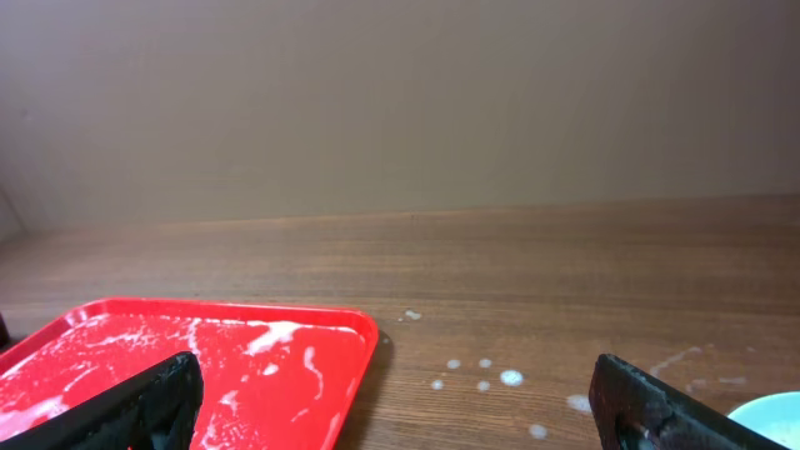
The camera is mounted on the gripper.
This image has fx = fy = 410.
**Forward gap along the gripper's pointing direction between gripper tips and the tray at pixel column 250, row 363 in millimetres? A rough figure will do.**
About 216 millimetres.

**Find the gripper-frame vertical offset from the pointing axis to the plates at pixel column 774, row 424. Use millimetres. A rough figure will do.**
Down 133 millimetres.

**Compared with the jaws, is the tray at pixel column 250, row 363 on the left or the right?**
Left.

